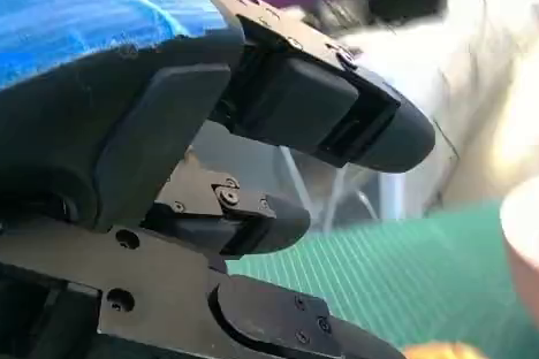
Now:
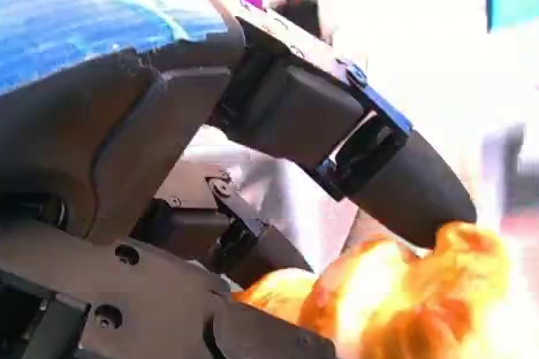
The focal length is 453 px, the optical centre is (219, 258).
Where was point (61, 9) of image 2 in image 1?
moved
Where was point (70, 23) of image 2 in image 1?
moved
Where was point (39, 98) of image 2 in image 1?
on the gripper
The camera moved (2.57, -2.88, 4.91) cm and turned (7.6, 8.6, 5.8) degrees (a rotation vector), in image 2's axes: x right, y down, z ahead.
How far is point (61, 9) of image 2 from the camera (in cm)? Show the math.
Match in image 1: it moved, so can't triangulate
Estimated depth ≈ 5.5 cm
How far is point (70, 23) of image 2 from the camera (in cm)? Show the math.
Match in image 1: it moved, so can't triangulate
Estimated depth ≈ 5.5 cm
